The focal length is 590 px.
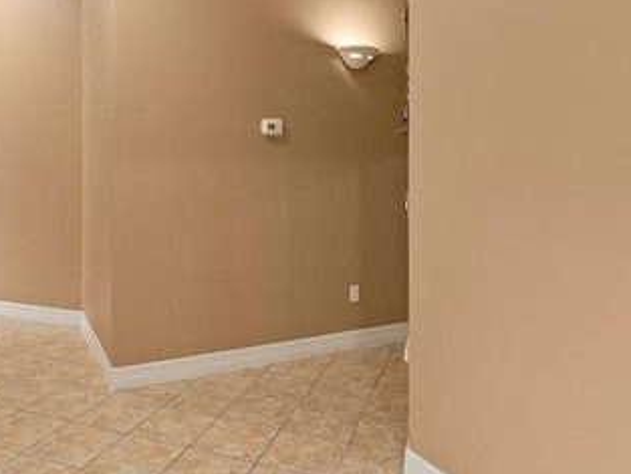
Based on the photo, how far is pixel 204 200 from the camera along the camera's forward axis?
3.50 metres

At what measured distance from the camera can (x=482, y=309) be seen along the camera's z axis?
2124mm

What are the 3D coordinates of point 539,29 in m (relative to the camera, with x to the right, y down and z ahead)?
(0.66, -0.63, 1.80)

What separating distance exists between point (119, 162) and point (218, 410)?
1432 millimetres

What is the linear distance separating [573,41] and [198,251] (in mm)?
2389

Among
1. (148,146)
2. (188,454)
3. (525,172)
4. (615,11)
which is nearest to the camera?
(615,11)

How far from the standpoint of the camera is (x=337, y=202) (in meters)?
3.98

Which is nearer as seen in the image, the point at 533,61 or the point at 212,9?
the point at 533,61

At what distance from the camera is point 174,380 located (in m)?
3.49

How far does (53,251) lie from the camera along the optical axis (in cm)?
448

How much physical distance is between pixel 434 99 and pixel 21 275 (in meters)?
3.73

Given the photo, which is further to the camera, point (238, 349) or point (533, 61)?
point (238, 349)

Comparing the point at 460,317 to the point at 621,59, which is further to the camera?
the point at 460,317

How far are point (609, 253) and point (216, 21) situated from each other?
101 inches

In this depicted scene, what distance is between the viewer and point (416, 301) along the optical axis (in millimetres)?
2449

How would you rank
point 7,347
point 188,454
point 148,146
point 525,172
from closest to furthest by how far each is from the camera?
point 525,172 → point 188,454 → point 148,146 → point 7,347

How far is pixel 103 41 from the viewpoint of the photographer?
3384 millimetres

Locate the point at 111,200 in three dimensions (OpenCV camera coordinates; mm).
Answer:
(-1173, -211, 3277)

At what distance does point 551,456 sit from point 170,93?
253cm

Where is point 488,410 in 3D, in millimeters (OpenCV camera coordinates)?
(557, 558, 2134)

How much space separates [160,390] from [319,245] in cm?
133

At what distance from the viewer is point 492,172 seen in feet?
6.64

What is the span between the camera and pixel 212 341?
3.62 metres
